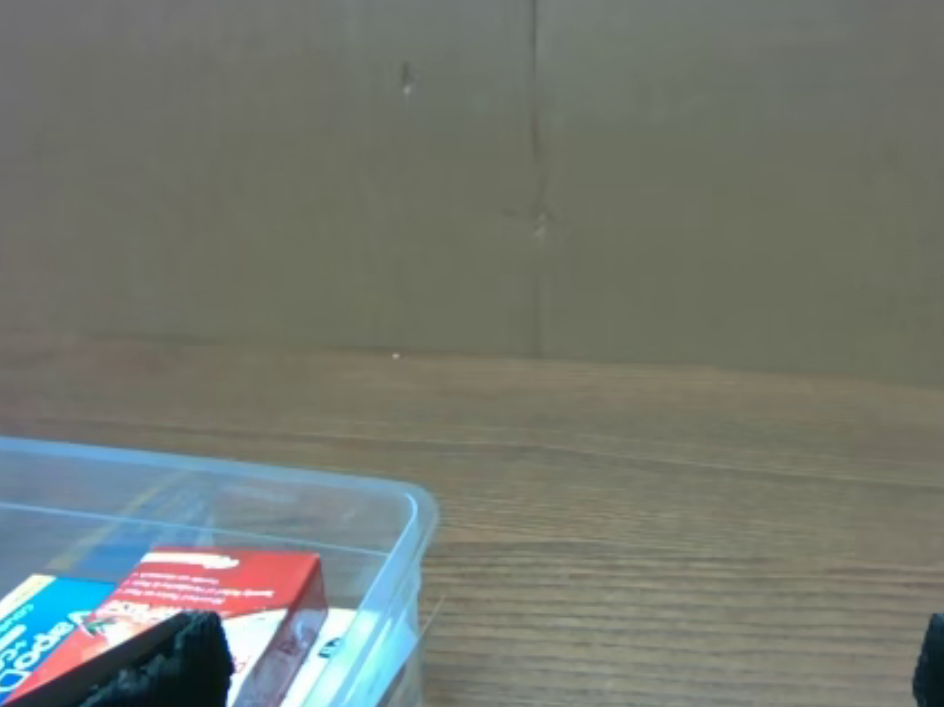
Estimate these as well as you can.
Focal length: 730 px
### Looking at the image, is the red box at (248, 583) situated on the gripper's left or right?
The answer is left.

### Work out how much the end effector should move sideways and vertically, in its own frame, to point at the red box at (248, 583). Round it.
Move 0.12 m left and 0.11 m down.

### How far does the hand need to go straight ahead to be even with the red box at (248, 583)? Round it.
Close to 0.14 m.

